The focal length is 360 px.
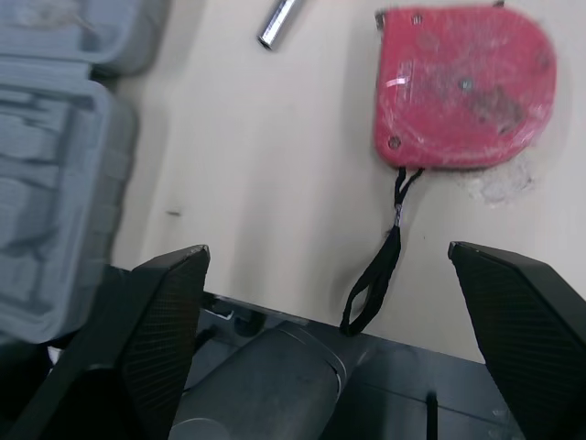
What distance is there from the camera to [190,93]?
0.19 meters

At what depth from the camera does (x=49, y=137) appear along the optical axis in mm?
188

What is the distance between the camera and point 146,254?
184 mm

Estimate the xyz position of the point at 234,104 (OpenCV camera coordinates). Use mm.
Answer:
(-30, -59, 182)

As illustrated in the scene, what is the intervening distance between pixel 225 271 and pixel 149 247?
44 millimetres

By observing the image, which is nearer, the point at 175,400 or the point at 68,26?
the point at 175,400

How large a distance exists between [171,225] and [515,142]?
156mm

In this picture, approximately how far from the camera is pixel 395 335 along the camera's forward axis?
15.1 cm

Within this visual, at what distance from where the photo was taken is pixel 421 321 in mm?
148

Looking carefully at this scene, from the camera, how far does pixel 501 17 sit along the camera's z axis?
135mm

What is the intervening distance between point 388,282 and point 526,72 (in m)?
0.10

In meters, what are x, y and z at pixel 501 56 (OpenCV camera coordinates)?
(0.078, -0.063, 0.135)

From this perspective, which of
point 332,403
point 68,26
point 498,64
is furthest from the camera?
point 332,403

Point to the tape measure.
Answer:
(461, 87)

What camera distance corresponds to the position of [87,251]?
0.17 metres

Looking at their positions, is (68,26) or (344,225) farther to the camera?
(68,26)

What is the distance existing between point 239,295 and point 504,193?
0.12 m

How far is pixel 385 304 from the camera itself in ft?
0.50
